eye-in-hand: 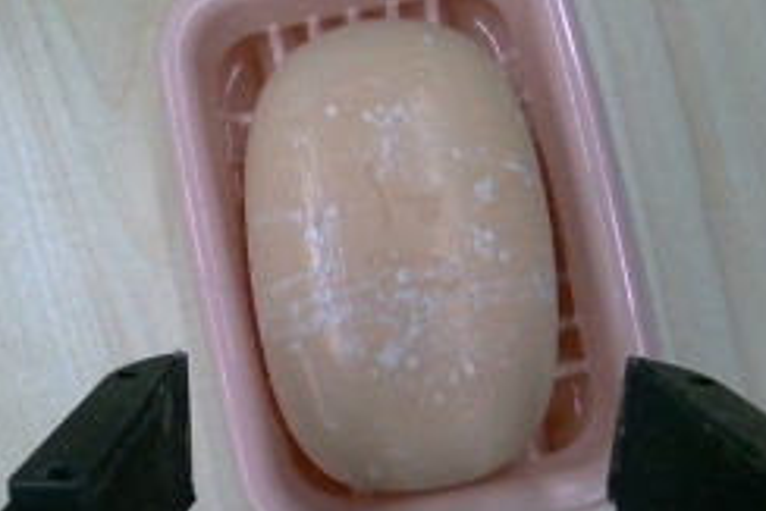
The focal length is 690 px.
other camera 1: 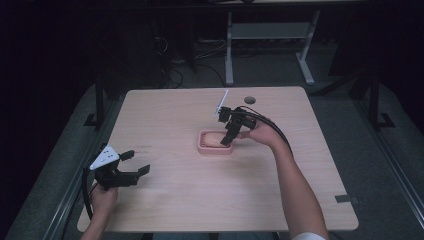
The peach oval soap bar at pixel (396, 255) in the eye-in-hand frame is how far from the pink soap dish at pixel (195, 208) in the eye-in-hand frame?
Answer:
4.2cm
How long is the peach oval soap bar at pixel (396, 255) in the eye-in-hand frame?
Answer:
9.0cm
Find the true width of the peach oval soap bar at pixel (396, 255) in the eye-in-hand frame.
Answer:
5.7cm
